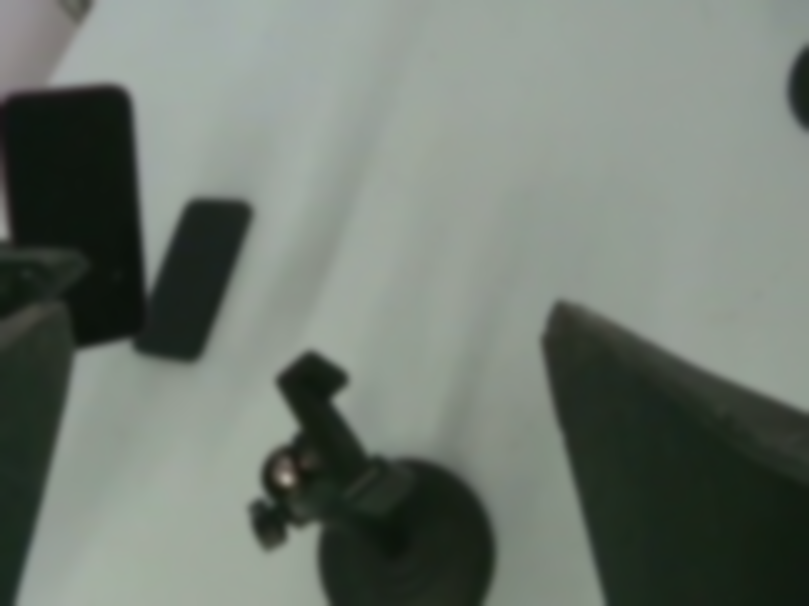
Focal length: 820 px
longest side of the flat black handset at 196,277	147 millimetres
